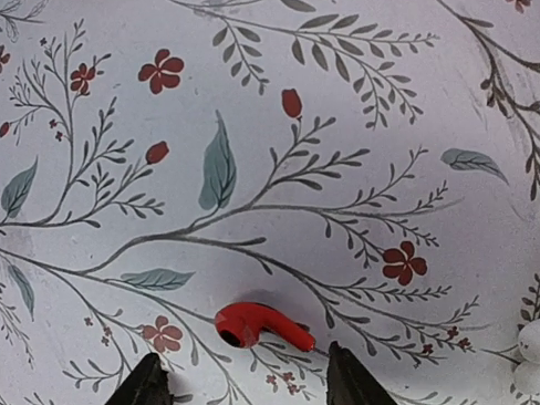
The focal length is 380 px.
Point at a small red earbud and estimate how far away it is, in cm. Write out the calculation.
Position in the image: (241, 321)
Opposite edges: (214, 323), (302, 328)
Size in the image = sqrt((302 - 214)**2 + (328 - 323)**2) = 88 px
Real size ~ 2.8 cm
Distance = focal length * real size / size in the image = 380 * 2.8 / 88 = 12.1 cm
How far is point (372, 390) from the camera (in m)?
0.07
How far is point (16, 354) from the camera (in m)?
0.15
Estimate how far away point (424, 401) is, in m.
0.10
